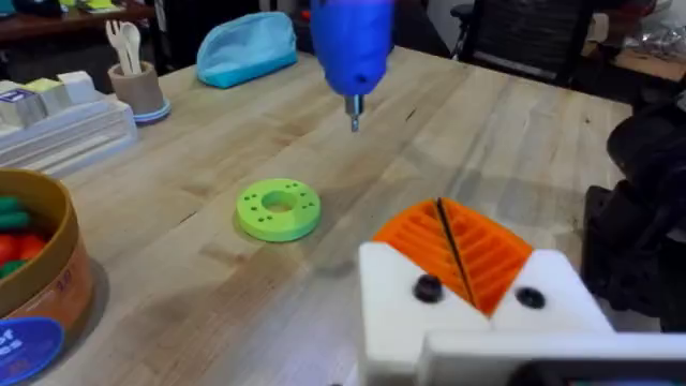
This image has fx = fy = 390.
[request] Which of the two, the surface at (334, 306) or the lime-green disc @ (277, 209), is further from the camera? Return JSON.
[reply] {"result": "lime-green disc @ (277, 209)"}
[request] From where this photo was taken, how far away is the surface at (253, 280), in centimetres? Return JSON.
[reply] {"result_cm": 35.5}
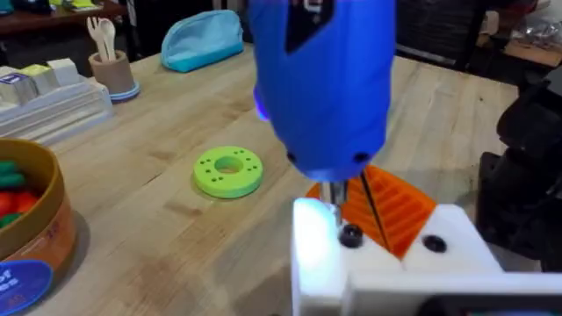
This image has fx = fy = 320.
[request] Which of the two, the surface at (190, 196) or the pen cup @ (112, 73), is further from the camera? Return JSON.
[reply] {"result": "pen cup @ (112, 73)"}
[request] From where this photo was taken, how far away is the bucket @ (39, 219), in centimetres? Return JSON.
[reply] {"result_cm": 24.1}
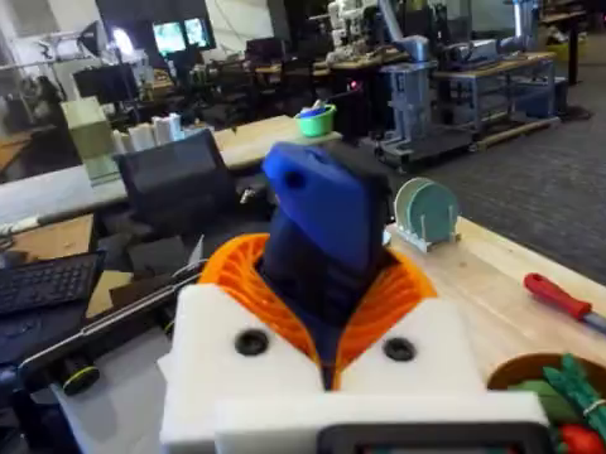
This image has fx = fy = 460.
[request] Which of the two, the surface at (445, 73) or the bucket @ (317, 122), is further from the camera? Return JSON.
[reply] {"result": "surface at (445, 73)"}
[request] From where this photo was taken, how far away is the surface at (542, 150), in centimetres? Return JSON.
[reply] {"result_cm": 400.8}
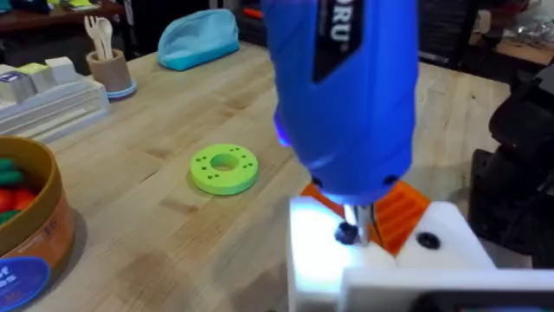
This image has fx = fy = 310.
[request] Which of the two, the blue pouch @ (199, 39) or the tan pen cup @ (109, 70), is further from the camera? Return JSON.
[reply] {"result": "blue pouch"}
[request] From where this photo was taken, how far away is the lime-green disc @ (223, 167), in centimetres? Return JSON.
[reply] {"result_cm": 43.2}
